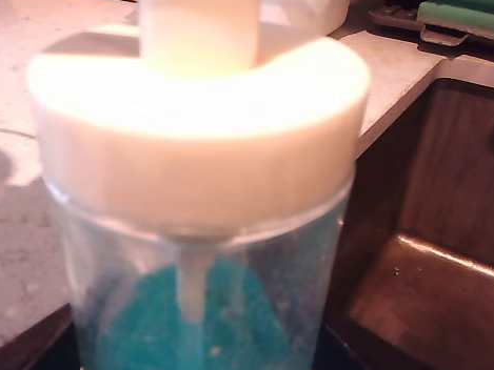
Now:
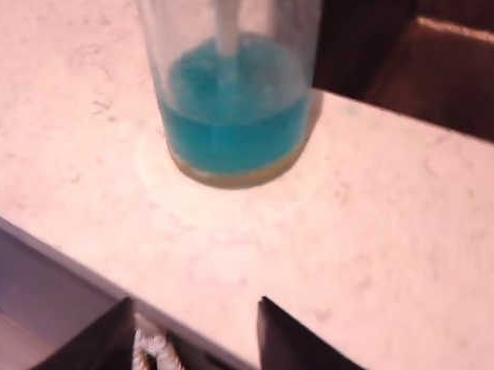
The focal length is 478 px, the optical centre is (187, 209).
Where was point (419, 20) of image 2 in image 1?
[400, 239]
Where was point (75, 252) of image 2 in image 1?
out of view
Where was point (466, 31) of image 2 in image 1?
[449, 256]
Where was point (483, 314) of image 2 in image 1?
out of view
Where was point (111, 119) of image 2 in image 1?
hidden
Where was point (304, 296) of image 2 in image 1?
out of view
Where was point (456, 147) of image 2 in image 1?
out of view
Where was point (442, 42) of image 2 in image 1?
[425, 265]
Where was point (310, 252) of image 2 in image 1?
out of view
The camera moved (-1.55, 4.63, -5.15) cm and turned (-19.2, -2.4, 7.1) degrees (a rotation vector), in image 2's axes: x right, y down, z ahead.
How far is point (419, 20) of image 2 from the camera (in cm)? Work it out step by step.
Match in image 1: (400, 239)
Lens distortion: small
Corrected for the turn = (400, 239) rotated by (19.2, 2.4, -7.1) degrees = (427, 44)
Disparity in y = 44 - 20 = 24 px
Pixels from centre = 44 - 209 = -165 px
Depth = (focal length · move down - pixels from centre · move ahead) / disparity = (478 · 4.63 - (-165) · (-5.15)) / 24 = (2213.14 - 849.75) / 24 = 1363.39 / 24 = 56.8 cm
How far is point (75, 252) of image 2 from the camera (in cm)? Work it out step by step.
Match in image 1: out of view, so can't triangulate
Estimated depth ≈ 18.9 cm
